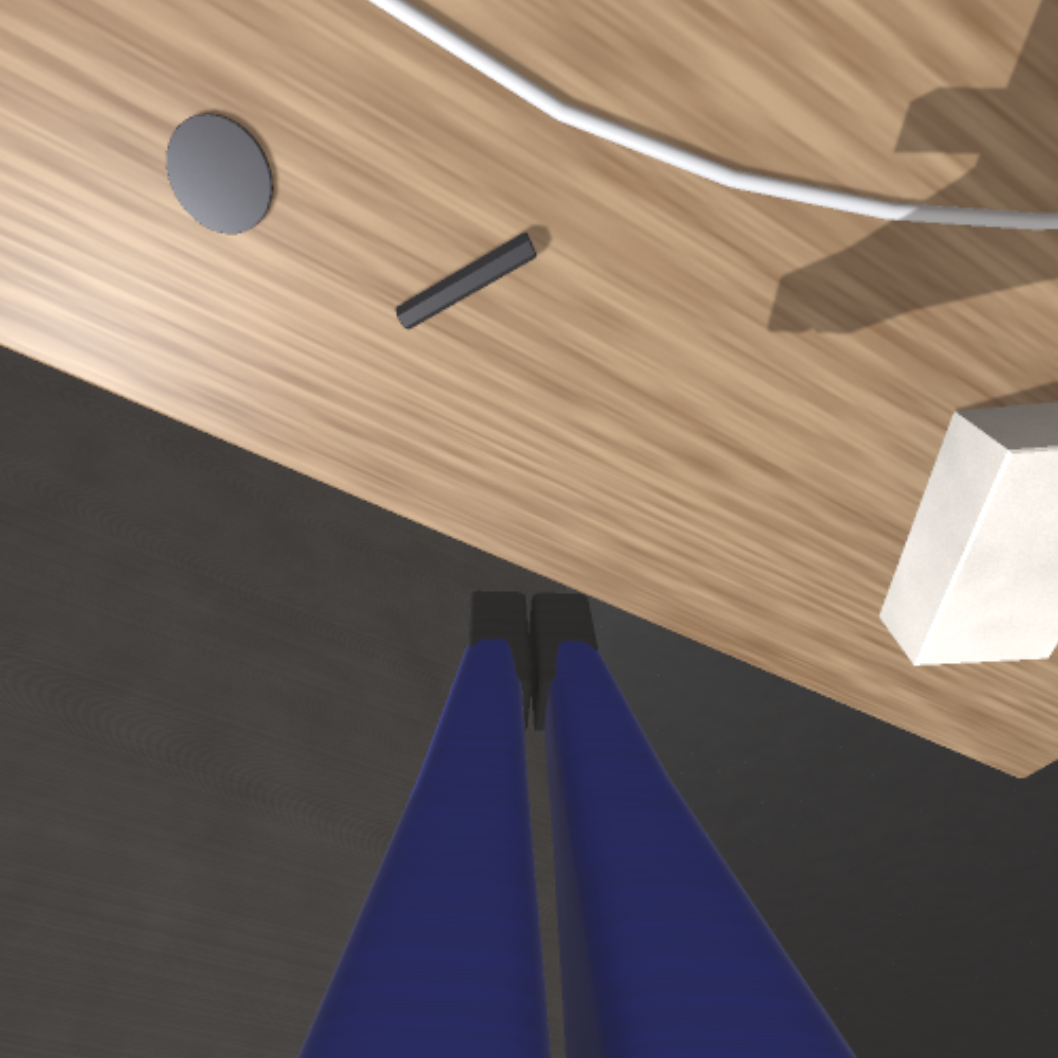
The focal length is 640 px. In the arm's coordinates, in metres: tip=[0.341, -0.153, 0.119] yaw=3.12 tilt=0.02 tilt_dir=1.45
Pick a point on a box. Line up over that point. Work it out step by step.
Box: pixel (984, 543)
Going straight down, the gripper lands at: (513, 417)
Gap right in the image ≈ 0.137 m
Gap up in the image ≈ -0.023 m
Image right, in the arm's axes = (cos(yaw), sin(yaw)) = (cos(3.12), sin(3.12)) = (-1.000, 0.022)
Image up, in the arm's axes = (-sin(yaw), cos(yaw)) = (-0.022, -1.000)
Move = gap right × image right + gap up × image up = 0.137 × (-1.000, 0.022) + (-0.023) × (-0.022, -1.000) = (-0.136, 0.026) m
Goal = tip + move = (0.341, -0.153) + (-0.136, 0.026) = (0.205, -0.127) m
Distance to move = √((-0.136)² + 0.026²) = 0.138 m
Lined up before the move (within 0.02 m)? 0.138 ≥ 0.02, so no
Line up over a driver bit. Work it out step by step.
Driver bit: pixel (467, 280)
Going straight down, the gripper lands at: (513, 417)
Gap right in the image ≈ -0.015 m
Gap up in the image ≈ 0.040 m
Image right, in the arm's axes = (cos(yaw), sin(yaw)) = (cos(3.12), sin(3.12)) = (-1.000, 0.022)
Image up, in the arm's axes = (-sin(yaw), cos(yaw)) = (-0.022, -1.000)
Move = gap right × image right + gap up × image up = -0.015 × (-1.000, 0.022) + 0.040 × (-0.022, -1.000) = (0.014, -0.040) m
Goal = tip + move = (0.341, -0.153) + (0.014, -0.040) = (0.355, -0.193) m
Distance to move = √(0.014² + (-0.040)²) = 0.042 m
Lined up before the move (within 0.02 m)? 0.042 ≥ 0.02, so no
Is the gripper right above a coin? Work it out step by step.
Coin: pixel (219, 172)
Going straight down, the gripper lands at: (513, 417)
Gap right in the image ≈ -0.075 m
Gap up in the image ≈ 0.062 m
Image right, in the arm's axes = (cos(yaw), sin(yaw)) = (cos(3.12), sin(3.12)) = (-1.000, 0.022)
Image up, in the arm's axes = (-sin(yaw), cos(yaw)) = (-0.022, -1.000)
Move = gap right × image right + gap up × image up = -0.075 × (-1.000, 0.022) + 0.062 × (-0.022, -1.000) = (0.074, -0.064) m
Goal = tip + move = (0.341, -0.153) + (0.074, -0.064) = (0.415, -0.217) m
Distance to move = √(0.074² + (-0.064)²) = 0.098 m
Lined up (within 0.02 m)? 0.098 ≥ 0.02, so no
